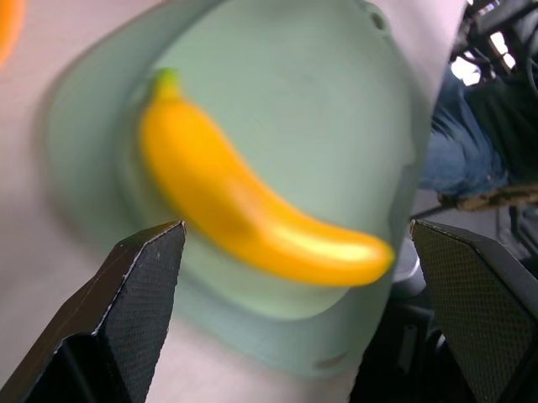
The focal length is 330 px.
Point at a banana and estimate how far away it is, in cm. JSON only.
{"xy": [198, 172], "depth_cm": 14.2}
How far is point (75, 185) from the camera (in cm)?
13.2
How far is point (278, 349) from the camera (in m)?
0.16
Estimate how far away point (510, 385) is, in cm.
6.1
